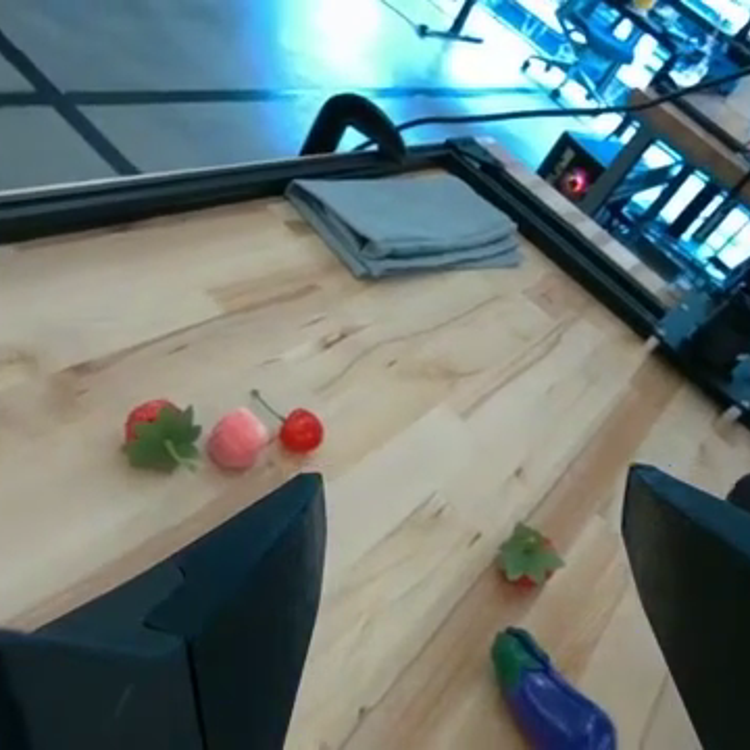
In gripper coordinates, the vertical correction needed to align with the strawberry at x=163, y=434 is 78 millimeters down.
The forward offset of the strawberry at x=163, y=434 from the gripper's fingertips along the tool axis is 198 millimeters.
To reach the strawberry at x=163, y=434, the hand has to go left.
